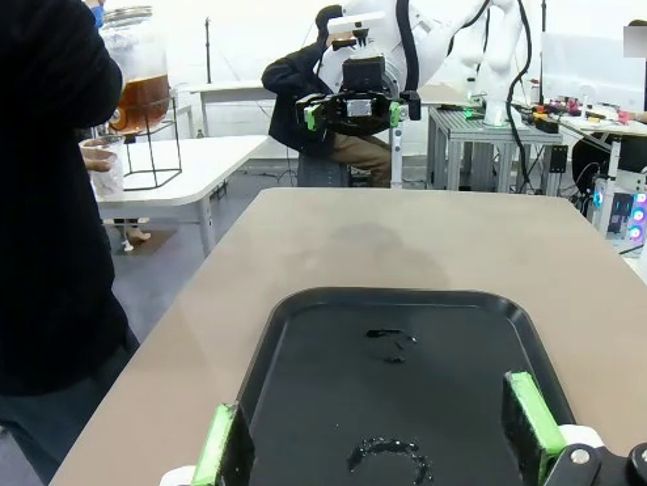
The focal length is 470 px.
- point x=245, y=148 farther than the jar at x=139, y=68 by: 340 millimetres.
